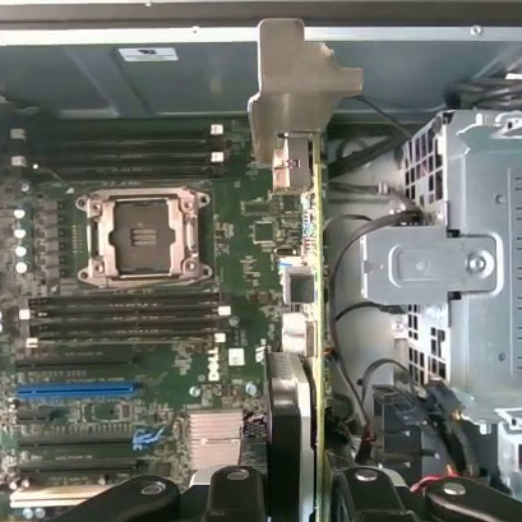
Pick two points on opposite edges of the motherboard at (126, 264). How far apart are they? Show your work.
Real span ~ 28.7 cm
Edges: (93, 121), (177, 481)
Span in the image = sqrt((177 - 93)**2 + (481 - 121)**2) = 370 px
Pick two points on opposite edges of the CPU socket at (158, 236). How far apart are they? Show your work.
Real span ~ 8.4 cm
Edges: (88, 239), (198, 235)
Span in the image = sqrt((198 - 88)**2 + (239 - 235)**2) = 110 px
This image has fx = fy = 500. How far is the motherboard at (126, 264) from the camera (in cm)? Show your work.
Depth = focal length * real span / span in the image = 500 * 28.7 / 370 = 38.8 cm
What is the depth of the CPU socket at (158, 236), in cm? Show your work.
Depth = focal length * real span / span in the image = 500 * 8.4 / 110 = 38.2 cm
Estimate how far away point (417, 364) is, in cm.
38.2
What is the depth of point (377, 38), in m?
0.24
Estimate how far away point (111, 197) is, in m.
0.38
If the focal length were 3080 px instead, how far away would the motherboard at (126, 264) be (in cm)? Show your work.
Depth = focal length * real span / span in the image = 3080 * 28.7 / 370 = 238.9 cm
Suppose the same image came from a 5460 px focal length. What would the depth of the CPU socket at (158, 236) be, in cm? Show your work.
Depth = focal length * real span / span in the image = 5460 * 8.4 / 110 = 416.9 cm
